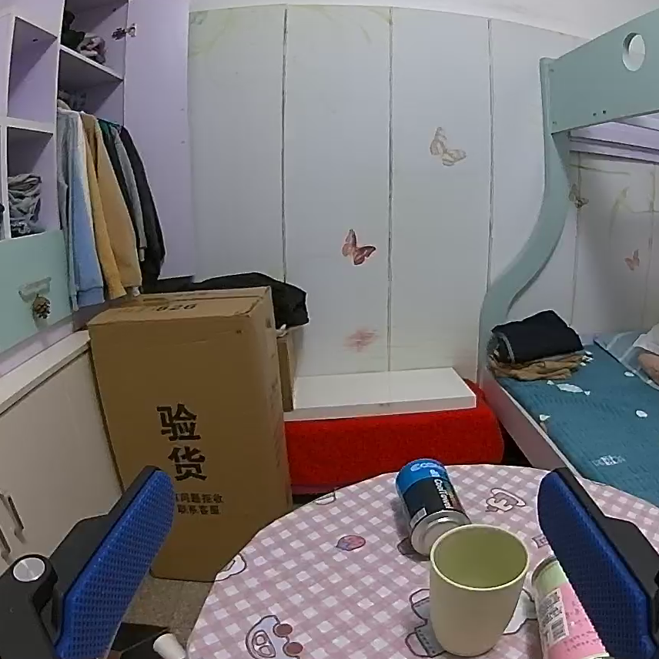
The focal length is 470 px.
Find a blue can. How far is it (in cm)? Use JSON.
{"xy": [430, 502], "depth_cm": 46.7}
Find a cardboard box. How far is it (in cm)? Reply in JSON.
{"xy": [186, 366], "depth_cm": 106.2}
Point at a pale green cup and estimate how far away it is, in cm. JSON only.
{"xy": [477, 564], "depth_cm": 36.2}
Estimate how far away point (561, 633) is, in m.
0.288
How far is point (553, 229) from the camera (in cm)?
174.7
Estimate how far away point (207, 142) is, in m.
1.574
